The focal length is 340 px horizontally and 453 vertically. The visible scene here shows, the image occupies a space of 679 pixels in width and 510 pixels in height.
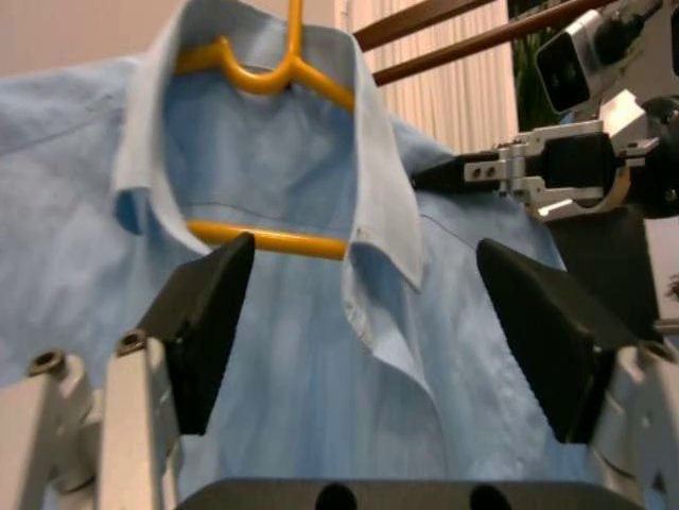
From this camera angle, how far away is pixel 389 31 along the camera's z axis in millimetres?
649

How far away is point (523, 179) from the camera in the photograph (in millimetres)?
265

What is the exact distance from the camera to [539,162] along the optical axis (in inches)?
10.39
